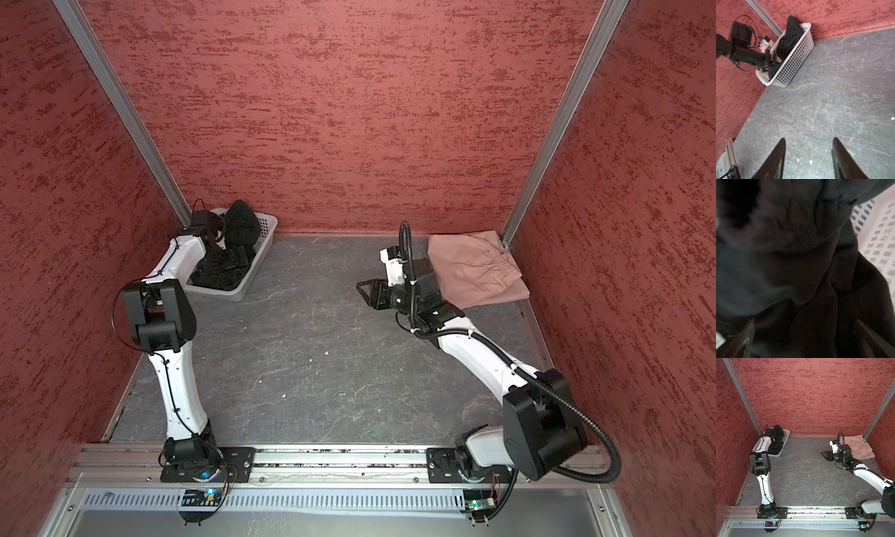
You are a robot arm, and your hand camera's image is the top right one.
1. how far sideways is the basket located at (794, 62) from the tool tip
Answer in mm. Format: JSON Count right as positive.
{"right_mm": -57}
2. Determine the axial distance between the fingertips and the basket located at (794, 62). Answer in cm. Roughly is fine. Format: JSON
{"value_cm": 43}
